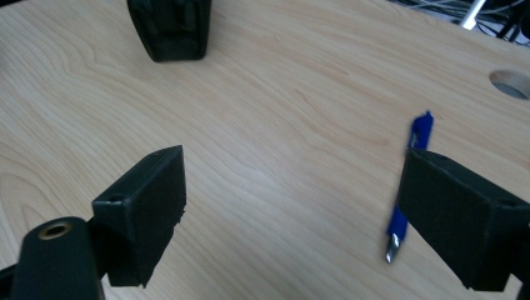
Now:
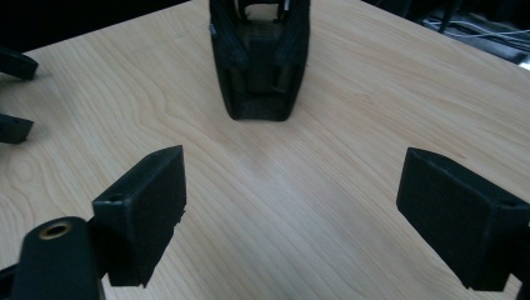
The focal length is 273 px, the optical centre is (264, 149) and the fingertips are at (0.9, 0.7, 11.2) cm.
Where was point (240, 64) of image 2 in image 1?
[147, 5]
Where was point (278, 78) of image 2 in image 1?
[183, 17]
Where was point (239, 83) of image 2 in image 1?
[150, 24]
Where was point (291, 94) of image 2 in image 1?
[201, 33]
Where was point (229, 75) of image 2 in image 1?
[139, 16]
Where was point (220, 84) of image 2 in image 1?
[137, 29]
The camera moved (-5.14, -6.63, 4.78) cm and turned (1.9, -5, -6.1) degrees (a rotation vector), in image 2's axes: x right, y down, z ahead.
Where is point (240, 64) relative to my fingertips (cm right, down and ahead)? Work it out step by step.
Same point in image 1: (147, 5)
Lens distortion: small
Without the rotation = (147, 5) rotated by (-1.9, 5, 6.1) degrees = (190, 11)
Disparity in y = 11 − 64 = -53 px
Pixels from centre = 11 − 149 = -138 px
Depth = (focal length × move down − pixels from centre × move ahead) / disparity = (273 × (-6.63) − (-138) × 4.78) / (-53) = (-1809.99 − (-659.64)) / (-53) = -1150.35 / (-53) = 21.7 cm
Right of the camera = (x − centre x) × depth / focal length = (240 − 264) × 21.7 / 273 = -1.9 cm
Down from the camera = (y − centre y) × depth / focal length = (64 − 149) × 21.7 / 273 = -6.8 cm
From the fingertips = (right, down, depth) − fingertips = (-1.9, -6.8, 21.7) − (0.9, 0.7, 11.2) = (-2.8, -7.5, 10.5) cm
Between the fingers? no
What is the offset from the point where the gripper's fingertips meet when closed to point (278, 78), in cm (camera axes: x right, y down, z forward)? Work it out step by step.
Same point in image 1: (183, 17)
Lens distortion: small
Without the rotation = (183, 17) rotated by (-1.9, 5, 6.1) degrees = (223, 24)
Disparity in x = 223 − 278 = -55 px
Pixels from centre = 223 − 264 = -41 px
Depth = (focal length × move right − pixels from centre × move ahead) / disparity = (273 × (-5.14) − (-41) × 4.78) / (-55) = (-1403.22 − (-195.98)) / (-55) = -1207.24 / (-55) = 21.9 cm
Right of the camera = (x − centre x) × depth / focal length = (278 − 264) × 21.9 / 273 = 1.1 cm
Down from the camera = (y − centre y) × depth / focal length = (78 − 149) × 21.9 / 273 = -5.7 cm
From the fingertips = (right, down, depth) − fingertips = (1.1, -5.7, 21.9) − (0.9, 0.7, 11.2) = (0.2, -6.4, 10.7) cm
Between the fingers? no
